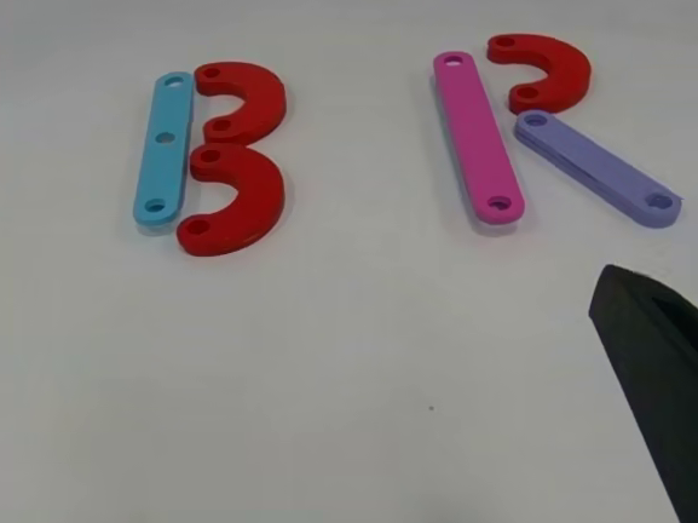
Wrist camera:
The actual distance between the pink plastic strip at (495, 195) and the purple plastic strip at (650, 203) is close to 6.1 centimetres.
